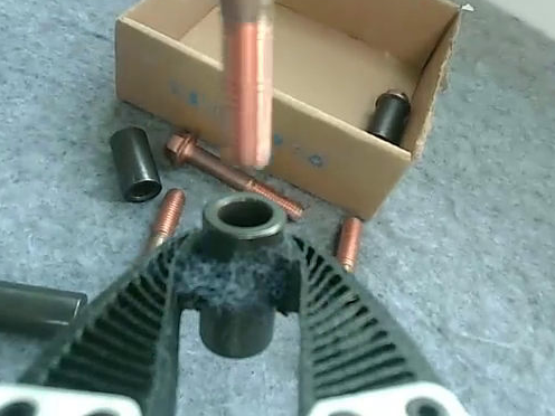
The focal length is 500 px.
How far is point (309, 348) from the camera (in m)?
0.087
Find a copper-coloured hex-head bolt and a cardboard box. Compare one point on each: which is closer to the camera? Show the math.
Copper-coloured hex-head bolt: at (182, 150), depth ≈ 25.1 cm
Cardboard box: at (359, 35), depth ≈ 35.8 cm
Comparison: 25.1 < 35.8
Closer: copper-coloured hex-head bolt
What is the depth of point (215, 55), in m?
0.320
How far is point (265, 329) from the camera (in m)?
0.113
